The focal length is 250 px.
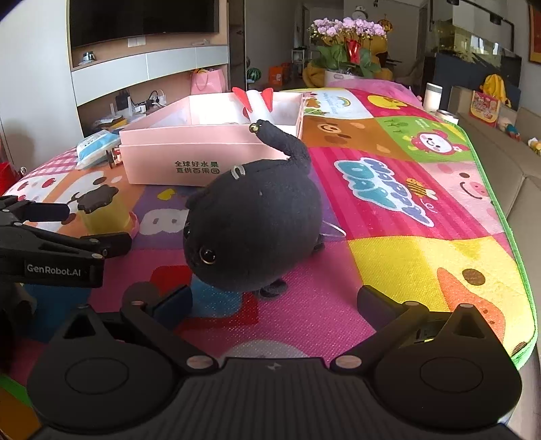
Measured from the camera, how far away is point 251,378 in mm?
51

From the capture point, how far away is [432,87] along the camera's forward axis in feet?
2.221

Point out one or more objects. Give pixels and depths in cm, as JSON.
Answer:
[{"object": "black plush cat", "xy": [252, 230], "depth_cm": 11.6}]

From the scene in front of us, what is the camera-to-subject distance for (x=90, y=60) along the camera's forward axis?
859 millimetres

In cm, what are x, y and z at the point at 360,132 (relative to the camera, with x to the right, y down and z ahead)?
(16.1, -18.1, 43.1)

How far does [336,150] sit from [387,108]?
0.322 m

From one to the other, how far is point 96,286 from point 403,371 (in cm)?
14.5

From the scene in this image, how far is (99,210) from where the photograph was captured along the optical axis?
0.526ft

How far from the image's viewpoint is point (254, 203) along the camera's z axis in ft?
0.376

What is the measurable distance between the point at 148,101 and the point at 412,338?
2122mm

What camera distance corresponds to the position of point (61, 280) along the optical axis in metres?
0.097

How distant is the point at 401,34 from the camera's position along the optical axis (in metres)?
3.317

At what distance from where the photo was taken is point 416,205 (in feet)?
0.831

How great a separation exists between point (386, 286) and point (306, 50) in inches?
232.98

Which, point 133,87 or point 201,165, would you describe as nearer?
point 201,165

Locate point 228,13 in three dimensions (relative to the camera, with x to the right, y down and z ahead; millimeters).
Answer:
(-443, -2054, 1732)

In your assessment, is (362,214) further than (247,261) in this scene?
Yes
